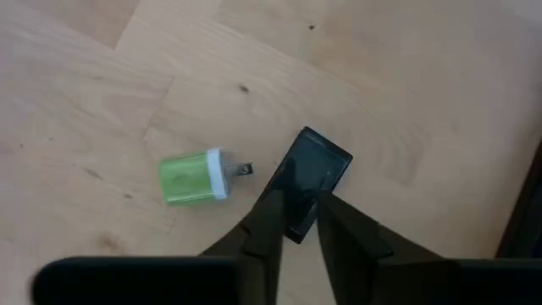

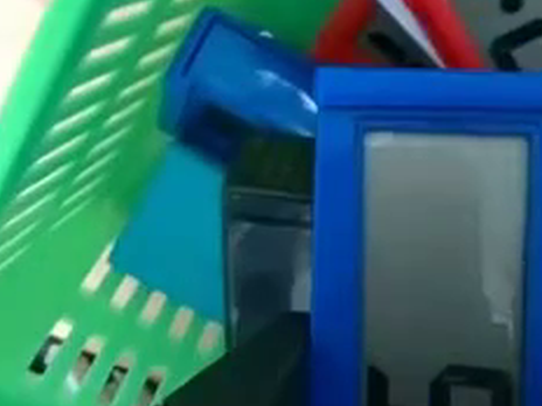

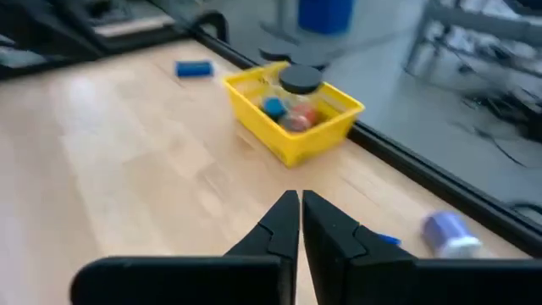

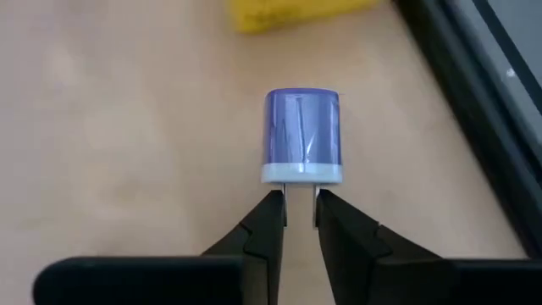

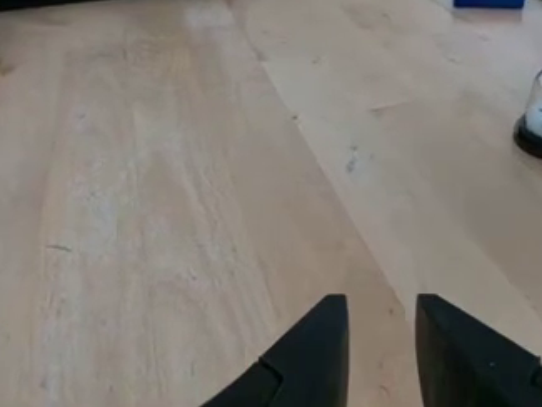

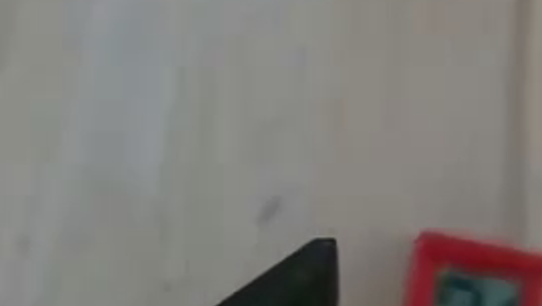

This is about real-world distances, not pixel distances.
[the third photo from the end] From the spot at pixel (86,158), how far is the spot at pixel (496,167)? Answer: 21.5 cm
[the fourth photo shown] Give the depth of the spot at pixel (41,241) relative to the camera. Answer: 12.9 cm
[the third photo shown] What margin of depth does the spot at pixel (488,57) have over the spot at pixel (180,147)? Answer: 180.4 cm
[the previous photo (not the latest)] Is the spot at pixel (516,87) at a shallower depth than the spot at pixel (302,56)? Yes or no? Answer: Yes
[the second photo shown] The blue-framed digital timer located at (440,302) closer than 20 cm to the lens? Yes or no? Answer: Yes
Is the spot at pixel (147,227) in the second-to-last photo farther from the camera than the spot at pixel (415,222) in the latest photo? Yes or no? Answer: Yes
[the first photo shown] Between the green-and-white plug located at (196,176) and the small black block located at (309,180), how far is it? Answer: 6.6 cm
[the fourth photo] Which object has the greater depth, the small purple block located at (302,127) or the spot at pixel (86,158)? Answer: The spot at pixel (86,158)
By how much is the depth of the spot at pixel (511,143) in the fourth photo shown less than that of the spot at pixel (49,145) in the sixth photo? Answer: 4.2 cm
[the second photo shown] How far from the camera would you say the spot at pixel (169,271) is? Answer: 16.4 cm
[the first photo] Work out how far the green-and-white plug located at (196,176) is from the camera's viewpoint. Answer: 14.9 cm
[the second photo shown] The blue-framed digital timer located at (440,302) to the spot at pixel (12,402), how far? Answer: 9.1 cm
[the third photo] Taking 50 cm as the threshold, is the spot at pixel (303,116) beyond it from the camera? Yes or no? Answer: No
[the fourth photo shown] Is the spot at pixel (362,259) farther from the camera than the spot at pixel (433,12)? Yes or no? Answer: No
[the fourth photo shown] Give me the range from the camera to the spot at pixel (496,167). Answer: 14.5 cm
